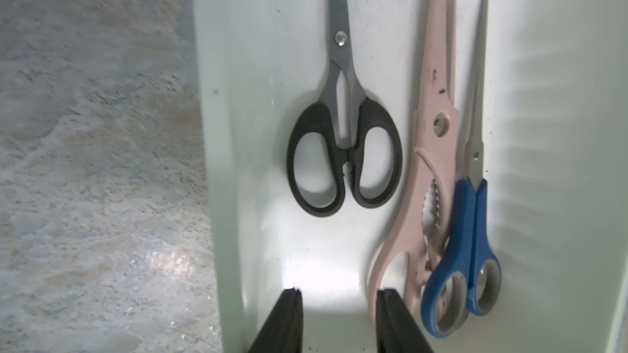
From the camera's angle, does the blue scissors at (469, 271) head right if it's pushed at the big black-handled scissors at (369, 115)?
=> no
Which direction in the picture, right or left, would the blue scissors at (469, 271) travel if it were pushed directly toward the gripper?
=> left
